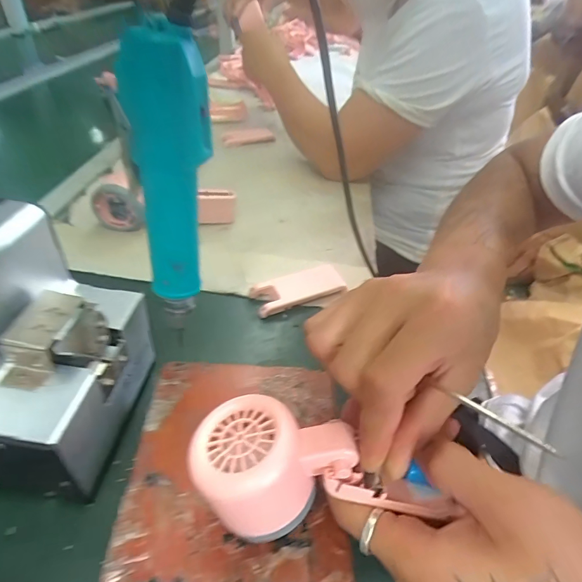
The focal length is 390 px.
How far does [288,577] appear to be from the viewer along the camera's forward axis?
0.205m

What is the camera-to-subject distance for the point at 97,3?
1952mm

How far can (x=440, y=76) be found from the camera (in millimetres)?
515

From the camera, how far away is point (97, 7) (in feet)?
6.431

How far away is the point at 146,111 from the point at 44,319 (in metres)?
0.136

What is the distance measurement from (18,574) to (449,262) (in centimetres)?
33.1

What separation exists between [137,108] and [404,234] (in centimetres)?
60.1

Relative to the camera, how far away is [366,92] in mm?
552

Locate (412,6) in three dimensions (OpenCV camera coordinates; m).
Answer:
(0.162, -0.379, 0.515)

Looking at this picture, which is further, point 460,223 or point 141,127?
point 460,223

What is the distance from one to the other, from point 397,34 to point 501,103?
0.656 feet

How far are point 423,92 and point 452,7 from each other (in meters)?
0.095

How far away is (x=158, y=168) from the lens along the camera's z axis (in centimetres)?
23.1

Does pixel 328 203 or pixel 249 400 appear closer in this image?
pixel 249 400

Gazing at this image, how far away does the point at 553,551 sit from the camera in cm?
16.6

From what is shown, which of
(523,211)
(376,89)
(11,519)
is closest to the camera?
(11,519)

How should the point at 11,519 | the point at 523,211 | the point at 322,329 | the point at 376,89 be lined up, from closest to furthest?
the point at 322,329
the point at 11,519
the point at 523,211
the point at 376,89

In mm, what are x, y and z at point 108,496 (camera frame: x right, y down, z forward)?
(-123, 138, 261)

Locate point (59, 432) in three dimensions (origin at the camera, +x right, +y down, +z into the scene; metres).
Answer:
(-0.125, 0.077, 0.209)

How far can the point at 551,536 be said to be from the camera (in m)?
0.167

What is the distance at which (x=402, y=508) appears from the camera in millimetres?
200

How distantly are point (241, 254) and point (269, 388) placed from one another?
22.3 centimetres
